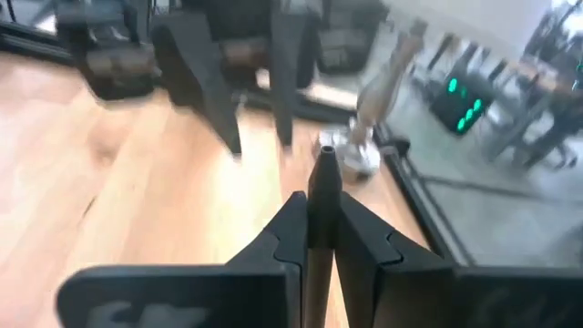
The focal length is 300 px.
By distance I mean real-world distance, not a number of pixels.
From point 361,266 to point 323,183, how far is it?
2.8cm

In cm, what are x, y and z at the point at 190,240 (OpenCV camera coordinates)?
(-11.7, 9.0, 34.3)

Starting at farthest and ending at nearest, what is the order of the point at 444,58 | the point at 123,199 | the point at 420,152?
the point at 444,58 > the point at 420,152 > the point at 123,199

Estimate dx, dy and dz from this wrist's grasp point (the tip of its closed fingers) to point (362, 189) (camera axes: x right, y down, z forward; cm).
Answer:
(11.5, 2.9, 41.4)

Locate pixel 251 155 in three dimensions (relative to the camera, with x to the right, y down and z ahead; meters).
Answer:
(-0.065, -0.013, 0.493)

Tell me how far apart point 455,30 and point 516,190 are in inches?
120.76

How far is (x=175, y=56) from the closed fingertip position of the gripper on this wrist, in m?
0.12

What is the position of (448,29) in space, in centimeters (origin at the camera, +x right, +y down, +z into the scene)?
(16.5, -14.0, 30.8)

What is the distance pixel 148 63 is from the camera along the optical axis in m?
0.17

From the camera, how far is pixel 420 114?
331.4 centimetres

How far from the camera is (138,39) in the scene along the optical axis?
171 mm

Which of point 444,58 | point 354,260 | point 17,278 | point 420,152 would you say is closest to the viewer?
point 354,260

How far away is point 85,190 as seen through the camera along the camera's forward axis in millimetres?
344

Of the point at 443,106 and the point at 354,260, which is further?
the point at 443,106

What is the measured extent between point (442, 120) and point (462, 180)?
1027mm

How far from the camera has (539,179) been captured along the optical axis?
118.37 inches

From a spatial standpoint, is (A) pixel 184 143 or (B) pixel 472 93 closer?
(A) pixel 184 143

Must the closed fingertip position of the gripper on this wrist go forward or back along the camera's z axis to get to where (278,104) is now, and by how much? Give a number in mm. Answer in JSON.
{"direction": "forward", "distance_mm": 53}

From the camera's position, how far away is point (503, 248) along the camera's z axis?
6.646ft

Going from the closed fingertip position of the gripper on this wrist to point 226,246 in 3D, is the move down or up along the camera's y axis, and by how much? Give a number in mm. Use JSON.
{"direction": "down", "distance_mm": 81}

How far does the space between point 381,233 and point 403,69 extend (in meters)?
0.43

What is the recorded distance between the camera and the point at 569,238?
2.38m

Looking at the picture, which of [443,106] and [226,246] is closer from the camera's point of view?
[226,246]

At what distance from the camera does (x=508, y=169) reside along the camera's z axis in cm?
297.8

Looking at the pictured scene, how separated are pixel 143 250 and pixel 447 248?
42.4cm

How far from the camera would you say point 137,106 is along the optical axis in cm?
48.7

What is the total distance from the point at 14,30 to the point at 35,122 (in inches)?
8.50
